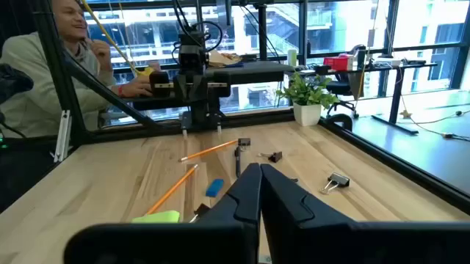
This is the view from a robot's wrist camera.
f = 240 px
wrist camera: gripper needs up or down to point at the orange pencil at <173, 188>?
down
Is the orange pencil at <173, 188> left or right of the gripper, and by how much in inches?
5.4 left
So is the binder clip at <338, 180> left of the fingers, or right of them?
right
To point my fingers straight at the binder clip at <338, 180>, up or down in my image?
down
how far is the binder clip at <338, 180> in front of gripper along the direction its pointing
Measure in inches.
11.1
What distance along the pointing axis separates the jaws from the orange pencil at <173, 188> in inches?
11.5
